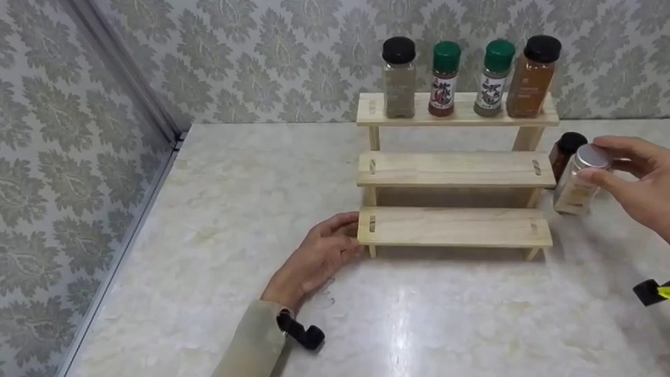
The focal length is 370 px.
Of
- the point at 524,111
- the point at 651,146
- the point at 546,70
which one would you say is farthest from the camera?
the point at 524,111

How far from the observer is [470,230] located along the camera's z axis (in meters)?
0.537

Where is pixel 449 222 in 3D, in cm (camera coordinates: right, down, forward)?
(17.9, 5.2, 55.0)

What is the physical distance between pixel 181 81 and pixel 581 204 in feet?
2.441

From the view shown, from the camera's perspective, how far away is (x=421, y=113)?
537 mm

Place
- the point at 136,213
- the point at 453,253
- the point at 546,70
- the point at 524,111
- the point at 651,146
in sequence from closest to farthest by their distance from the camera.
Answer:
the point at 651,146
the point at 546,70
the point at 524,111
the point at 453,253
the point at 136,213

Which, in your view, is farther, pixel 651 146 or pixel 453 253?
pixel 453 253

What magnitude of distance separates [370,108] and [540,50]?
242mm

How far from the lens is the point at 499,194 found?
2.048 ft

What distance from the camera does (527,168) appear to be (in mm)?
520

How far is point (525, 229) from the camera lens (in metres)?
0.525

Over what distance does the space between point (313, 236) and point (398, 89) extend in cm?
25.1

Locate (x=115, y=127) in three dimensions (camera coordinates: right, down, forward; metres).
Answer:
(-0.404, -0.112, 0.743)

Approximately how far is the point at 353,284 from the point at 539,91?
0.387 m

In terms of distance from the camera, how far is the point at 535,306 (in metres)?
0.503

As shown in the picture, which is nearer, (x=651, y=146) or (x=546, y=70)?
(x=651, y=146)

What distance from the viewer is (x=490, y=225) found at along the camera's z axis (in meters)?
0.534

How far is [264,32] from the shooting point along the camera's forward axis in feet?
2.176

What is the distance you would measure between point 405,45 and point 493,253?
0.346 metres

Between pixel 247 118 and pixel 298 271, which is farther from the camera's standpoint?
pixel 247 118

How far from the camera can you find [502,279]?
1.749 feet

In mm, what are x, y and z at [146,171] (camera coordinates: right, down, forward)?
(-390, -33, 823)

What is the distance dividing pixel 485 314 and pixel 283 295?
11.53 inches
